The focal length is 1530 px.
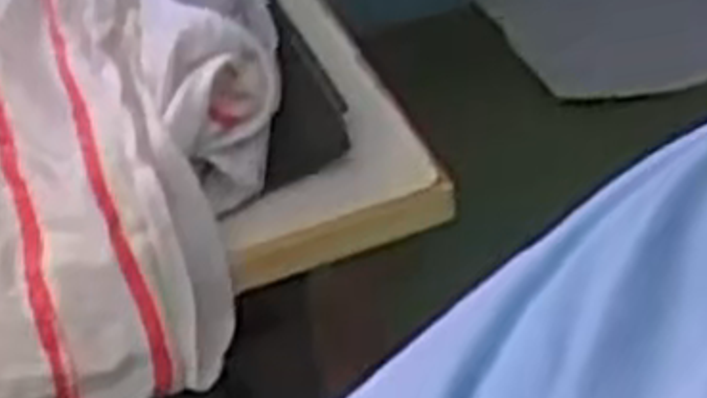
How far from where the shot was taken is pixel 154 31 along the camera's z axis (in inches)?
21.74

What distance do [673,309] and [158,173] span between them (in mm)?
310

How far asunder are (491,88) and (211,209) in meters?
0.48

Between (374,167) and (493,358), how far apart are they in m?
0.30

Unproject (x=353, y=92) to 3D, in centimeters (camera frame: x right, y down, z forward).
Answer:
(0.0, -3.9, 57.4)

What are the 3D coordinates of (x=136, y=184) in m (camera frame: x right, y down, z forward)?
(-0.073, -0.005, 0.516)

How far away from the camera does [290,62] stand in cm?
56.4

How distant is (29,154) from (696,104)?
579 mm

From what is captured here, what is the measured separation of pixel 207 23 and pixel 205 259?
0.08m

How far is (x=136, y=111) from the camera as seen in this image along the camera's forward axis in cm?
52.9

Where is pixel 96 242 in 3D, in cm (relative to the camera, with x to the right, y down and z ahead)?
(-8.6, 1.4, 51.2)

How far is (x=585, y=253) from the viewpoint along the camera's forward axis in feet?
0.85

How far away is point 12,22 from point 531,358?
15.52 inches

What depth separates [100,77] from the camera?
55.8 centimetres

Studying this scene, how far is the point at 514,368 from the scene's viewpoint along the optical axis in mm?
257

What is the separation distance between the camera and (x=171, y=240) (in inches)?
20.18

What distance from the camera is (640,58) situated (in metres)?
1.09

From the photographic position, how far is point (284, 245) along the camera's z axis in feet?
1.75
